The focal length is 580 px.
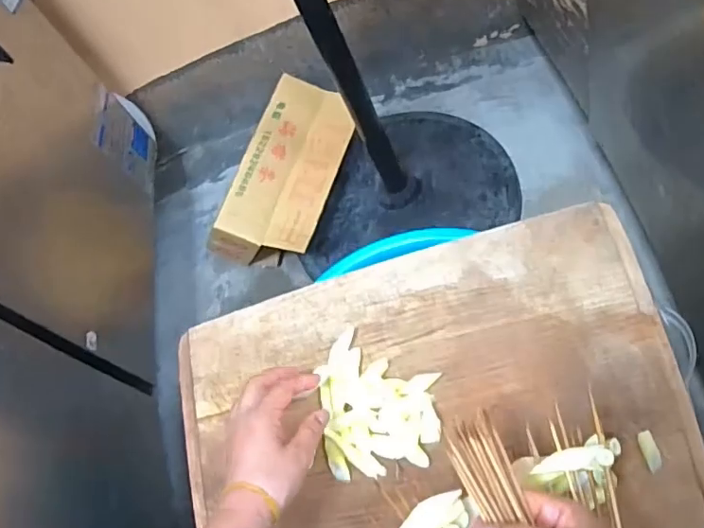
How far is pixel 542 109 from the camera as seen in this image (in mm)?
1170

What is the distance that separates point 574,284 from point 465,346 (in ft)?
0.401

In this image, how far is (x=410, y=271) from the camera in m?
0.589

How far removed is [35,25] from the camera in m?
0.811

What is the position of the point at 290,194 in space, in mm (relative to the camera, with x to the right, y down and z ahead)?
(-110, -127, 1043)

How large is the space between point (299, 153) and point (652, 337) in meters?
0.747

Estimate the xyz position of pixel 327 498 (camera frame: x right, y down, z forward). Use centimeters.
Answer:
(-2.6, 21.5, 50.7)

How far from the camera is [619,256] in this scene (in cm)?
52.9

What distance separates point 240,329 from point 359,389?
0.162 m

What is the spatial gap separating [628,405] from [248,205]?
73.7cm

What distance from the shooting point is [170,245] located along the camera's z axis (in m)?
1.316

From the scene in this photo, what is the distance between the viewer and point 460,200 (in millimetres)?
1031

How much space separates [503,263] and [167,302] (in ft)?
2.971

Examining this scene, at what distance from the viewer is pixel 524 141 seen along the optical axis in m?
1.130

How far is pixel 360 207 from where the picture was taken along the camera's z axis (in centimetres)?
107.9

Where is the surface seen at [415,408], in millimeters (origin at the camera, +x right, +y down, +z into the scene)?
(56, 130, 511)

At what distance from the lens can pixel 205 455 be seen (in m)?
0.573
